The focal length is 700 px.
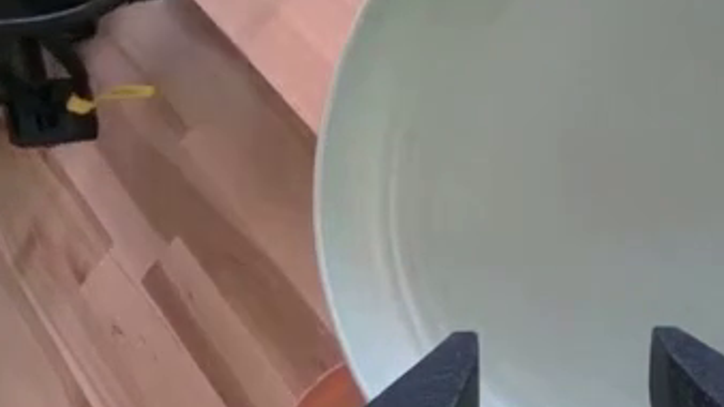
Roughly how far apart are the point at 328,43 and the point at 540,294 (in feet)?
0.45

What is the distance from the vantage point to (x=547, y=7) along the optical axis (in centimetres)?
18.8

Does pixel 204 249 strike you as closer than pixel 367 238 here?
No

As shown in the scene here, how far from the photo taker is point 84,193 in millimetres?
564

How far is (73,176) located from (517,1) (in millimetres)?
461

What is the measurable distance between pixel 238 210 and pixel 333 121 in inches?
11.38

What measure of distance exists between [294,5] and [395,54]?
98 mm

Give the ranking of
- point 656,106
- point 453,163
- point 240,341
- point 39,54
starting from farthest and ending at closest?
point 240,341, point 39,54, point 453,163, point 656,106

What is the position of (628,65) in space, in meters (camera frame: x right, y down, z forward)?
(0.072, -0.038, 0.179)

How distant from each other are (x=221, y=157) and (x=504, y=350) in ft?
1.15

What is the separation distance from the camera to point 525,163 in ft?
0.62

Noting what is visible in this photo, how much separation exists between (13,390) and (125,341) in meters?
0.12

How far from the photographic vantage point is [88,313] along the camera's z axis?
540 mm

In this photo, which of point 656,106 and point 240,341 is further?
point 240,341

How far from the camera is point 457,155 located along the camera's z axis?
198 mm

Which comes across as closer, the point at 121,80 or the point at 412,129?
the point at 412,129

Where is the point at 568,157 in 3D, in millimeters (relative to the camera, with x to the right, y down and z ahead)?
(57, -13, 185)

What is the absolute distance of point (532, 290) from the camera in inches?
7.18

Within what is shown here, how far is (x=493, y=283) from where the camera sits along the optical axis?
0.19 metres

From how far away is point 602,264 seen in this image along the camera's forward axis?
7.00 inches

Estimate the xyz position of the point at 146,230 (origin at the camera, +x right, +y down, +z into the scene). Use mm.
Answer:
(-146, 20, 523)

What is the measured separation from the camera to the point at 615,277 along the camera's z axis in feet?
0.58

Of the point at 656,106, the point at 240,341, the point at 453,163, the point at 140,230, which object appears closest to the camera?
the point at 656,106
